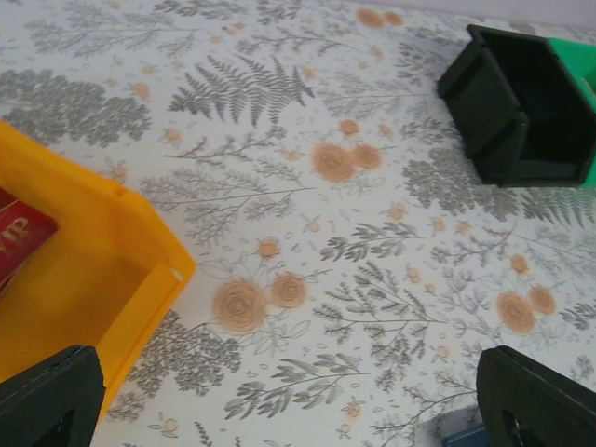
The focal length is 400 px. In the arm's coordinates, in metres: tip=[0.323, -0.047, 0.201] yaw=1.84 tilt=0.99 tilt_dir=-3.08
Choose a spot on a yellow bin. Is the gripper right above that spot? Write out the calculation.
Yellow bin: at (96, 288)
Going straight down, the gripper lands at: (204, 423)
Error right in the image ≈ -0.082 m
Error up in the image ≈ 0.083 m
Image right, in the arm's axes = (cos(yaw), sin(yaw)) = (cos(1.84), sin(1.84)) = (-0.266, 0.964)
Image up, in the arm's axes = (-sin(yaw), cos(yaw)) = (-0.964, -0.266)
Move = error right × image right + error up × image up = -0.082 × (-0.266, 0.964) + 0.083 × (-0.964, -0.266) = (-0.058, -0.101) m
New position = tip + move = (0.323, -0.047) + (-0.058, -0.101) = (0.265, -0.148) m
Length of the move = √((-0.058)² + (-0.101)²) = 0.116 m
Lined up (within 0.02 m)? 0.116 ≥ 0.02, so no
